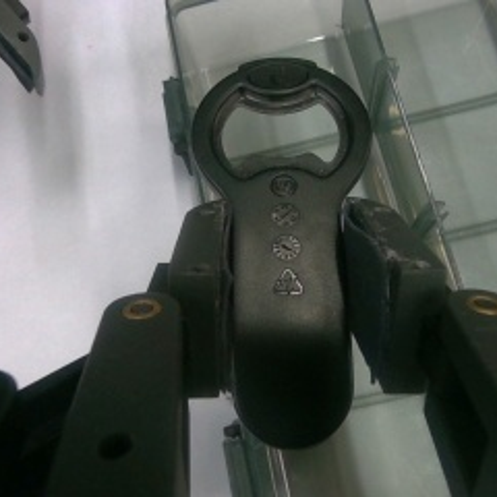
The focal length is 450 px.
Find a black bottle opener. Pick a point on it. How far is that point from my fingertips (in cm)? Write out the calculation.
Where the fingertips would meet: at (289, 274), depth ≈ 11.2 cm
Black bottle opener: at (282, 191), depth ≈ 9.3 cm
Ahead = object depth − fingertip depth = 9.3 − 11.2 = -1.9 cm
Right of the fingertips ≈ -0.3 cm
Down from the fingertips ≈ -1.8 cm
Distance = √(ahead² + right² + down²) = √((-1.9)² + (-0.3)² + (-1.8)²) = 2.6 cm
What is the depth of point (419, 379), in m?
0.080
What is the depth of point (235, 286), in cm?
8.8
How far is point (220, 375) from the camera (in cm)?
8.0
